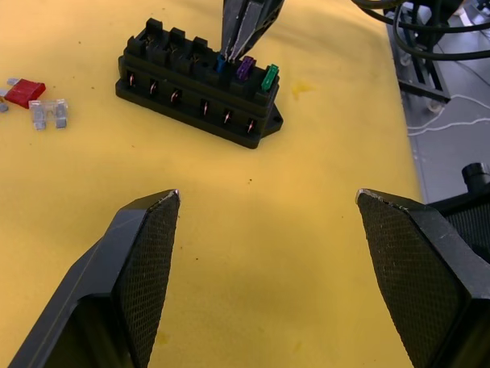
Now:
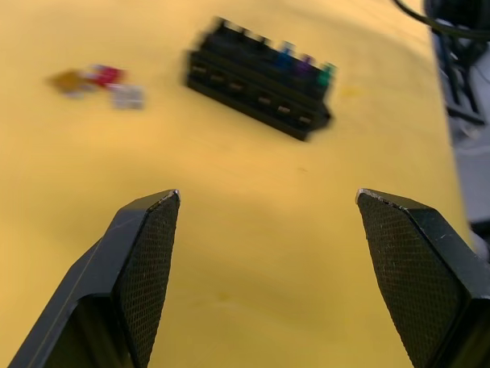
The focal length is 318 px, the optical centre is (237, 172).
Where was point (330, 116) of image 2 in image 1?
[279, 120]
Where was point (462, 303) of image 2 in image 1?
on the gripper
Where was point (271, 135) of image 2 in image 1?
[218, 145]
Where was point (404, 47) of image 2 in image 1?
[358, 35]
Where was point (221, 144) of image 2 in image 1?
[161, 160]
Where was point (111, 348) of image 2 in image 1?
on the gripper
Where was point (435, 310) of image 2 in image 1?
on the gripper
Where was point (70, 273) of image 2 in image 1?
on the gripper
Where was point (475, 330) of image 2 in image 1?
on the gripper
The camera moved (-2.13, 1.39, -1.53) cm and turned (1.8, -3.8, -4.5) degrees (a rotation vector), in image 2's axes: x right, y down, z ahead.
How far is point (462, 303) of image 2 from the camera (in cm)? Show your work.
In image 1: it moves with the camera, so can't triangulate
Depth by eye: about 5.7 cm
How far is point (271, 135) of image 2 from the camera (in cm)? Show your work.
In image 1: (218, 145)
Lens distortion: small
With the camera's turn undone = (218, 145) rotated by (-1.8, 3.8, 4.5) degrees = (241, 154)
Disparity in x = 241 - 271 = -30 px
Pixels from centre = 241 - 237 = 4 px
Depth = (focal length * move right - pixels from centre * move ahead) / disparity = (318 * (-2.13) - 4 * (-1.53)) / (-30) = (-677.34 - (-6.12)) / (-30) = -671.22 / (-30) = 22.4 cm
